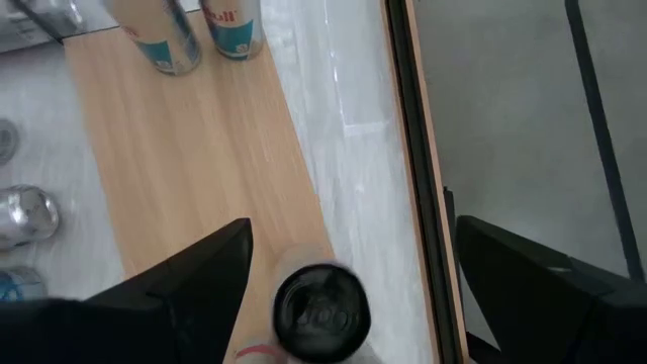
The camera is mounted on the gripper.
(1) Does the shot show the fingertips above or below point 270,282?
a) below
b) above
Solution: b
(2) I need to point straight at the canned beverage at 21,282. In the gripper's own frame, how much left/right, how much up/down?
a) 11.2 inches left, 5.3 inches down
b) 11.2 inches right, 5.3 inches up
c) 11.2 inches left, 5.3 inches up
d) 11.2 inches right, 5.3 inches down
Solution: a
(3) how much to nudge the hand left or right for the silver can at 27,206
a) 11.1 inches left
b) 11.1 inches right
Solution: a
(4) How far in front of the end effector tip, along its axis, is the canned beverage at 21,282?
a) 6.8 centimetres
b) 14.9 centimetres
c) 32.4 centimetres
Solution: b
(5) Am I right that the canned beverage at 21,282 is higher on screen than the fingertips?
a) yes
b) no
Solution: b
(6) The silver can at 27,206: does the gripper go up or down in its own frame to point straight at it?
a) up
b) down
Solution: b
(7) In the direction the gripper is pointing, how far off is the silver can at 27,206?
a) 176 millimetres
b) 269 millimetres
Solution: a
